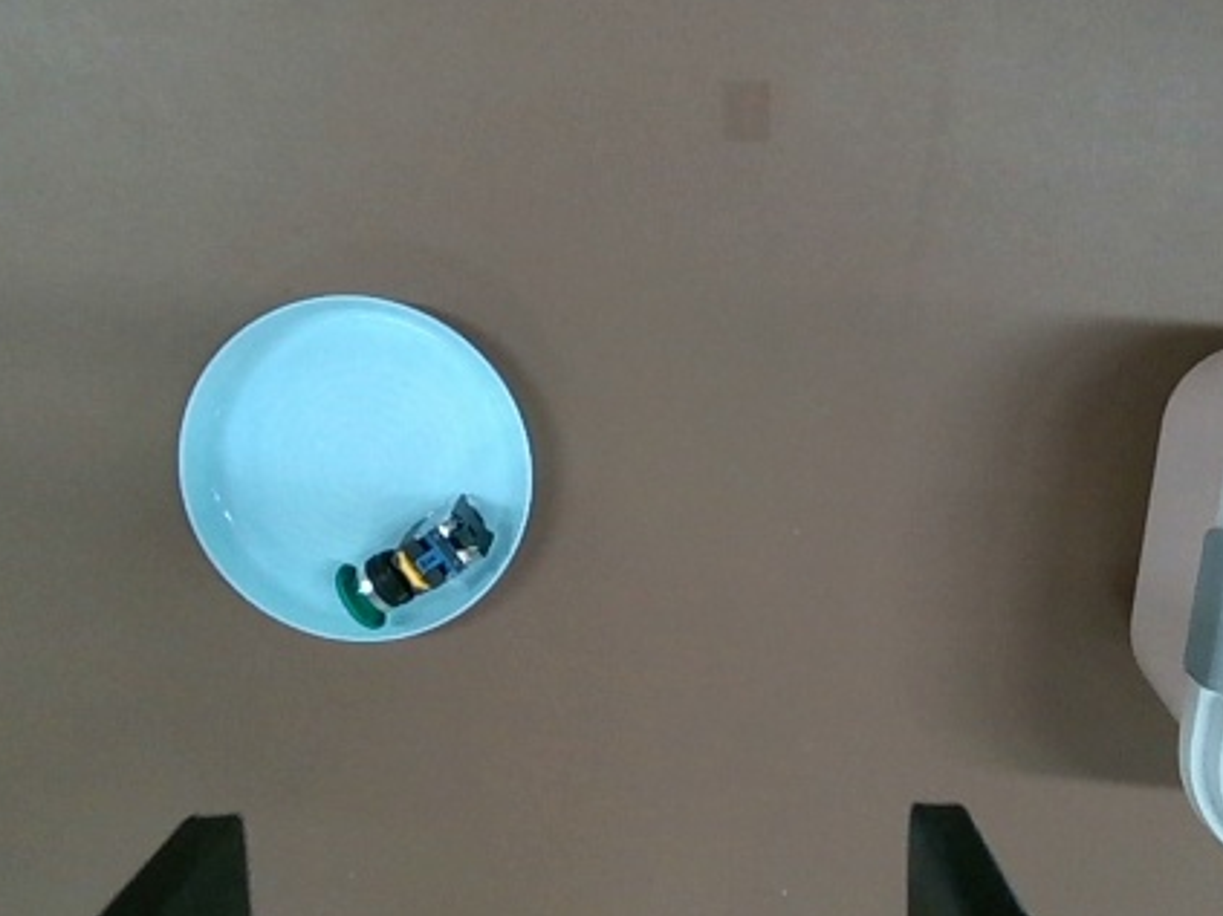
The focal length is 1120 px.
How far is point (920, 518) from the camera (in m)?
0.594
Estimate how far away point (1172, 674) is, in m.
0.500
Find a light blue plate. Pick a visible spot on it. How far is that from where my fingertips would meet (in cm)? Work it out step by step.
Where the fingertips would meet: pixel (586, 831), depth ≈ 16.4 cm
Light blue plate: pixel (348, 411), depth ≈ 59.0 cm
Forward = object depth - fingertip depth = 59.0 - 16.4 = 42.6 cm
Right of the fingertips ≈ -15.2 cm
Down from the fingertips ≈ -6.1 cm
Straight-line distance = √(forward² + right² + down²) = √(42.6² + (-15.2)² + (-6.1)²) = 45.6 cm
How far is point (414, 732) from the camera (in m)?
0.624
